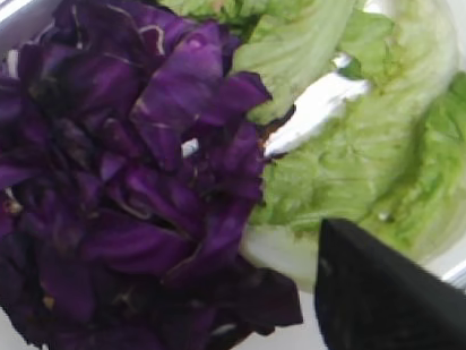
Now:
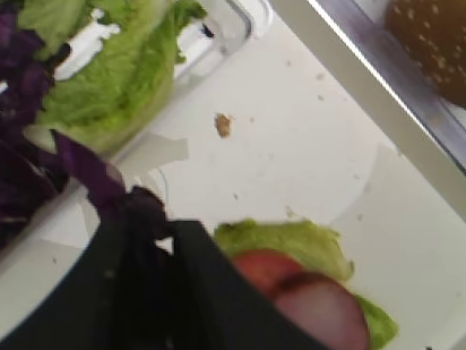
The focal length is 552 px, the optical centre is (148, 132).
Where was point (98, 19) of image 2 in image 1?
[341, 70]
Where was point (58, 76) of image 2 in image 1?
[270, 144]
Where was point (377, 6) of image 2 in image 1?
out of view
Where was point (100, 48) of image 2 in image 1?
[340, 114]
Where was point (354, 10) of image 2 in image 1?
out of view
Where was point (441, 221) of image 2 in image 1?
out of view
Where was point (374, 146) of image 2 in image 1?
out of view
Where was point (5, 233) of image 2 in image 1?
out of view
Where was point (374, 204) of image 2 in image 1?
out of view
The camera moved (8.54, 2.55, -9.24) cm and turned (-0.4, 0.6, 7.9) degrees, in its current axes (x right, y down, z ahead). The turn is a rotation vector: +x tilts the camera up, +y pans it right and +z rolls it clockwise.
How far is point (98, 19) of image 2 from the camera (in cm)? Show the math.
Match in image 1: (341, 70)
Lens distortion: small
With the camera's turn undone = (341, 70) rotated by (0.4, -0.6, -7.9) degrees = (324, 41)
Shift in x = 324 − 98 = 226 px
Pixels from centre = 324 − 148 = 176 px
Depth = (focal length × move right − pixels from centre × move ahead) ÷ shift = (552 × 8.54 − 176 × (-9.24)) ÷ 226 = (4714.08 − (-1626.24)) ÷ 226 = 6340.32 ÷ 226 = 28.1 cm
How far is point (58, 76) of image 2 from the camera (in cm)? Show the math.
Match in image 1: (270, 144)
Lens distortion: small
With the camera's turn undone = (270, 144) rotated by (0.4, -0.6, -7.9) degrees = (264, 124)
Shift in x = 264 − 58 = 206 px
Pixels from centre = 264 − 148 = 116 px
Depth = (focal length × move right − pixels from centre × move ahead) ÷ shift = (552 × 8.54 − 116 × (-9.24)) ÷ 206 = (4714.08 − (-1071.84)) ÷ 206 = 5785.92 ÷ 206 = 28.1 cm
